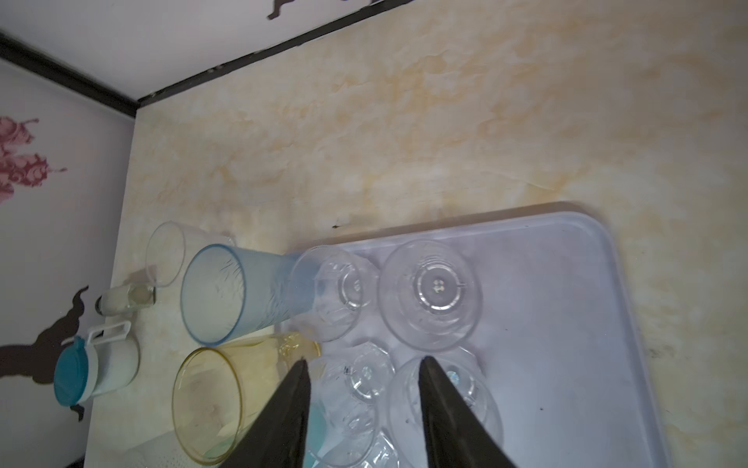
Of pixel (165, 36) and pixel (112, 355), pixel (112, 355) is lower.
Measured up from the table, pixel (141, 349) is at 0.0 cm.
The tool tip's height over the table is 21.7 cm.
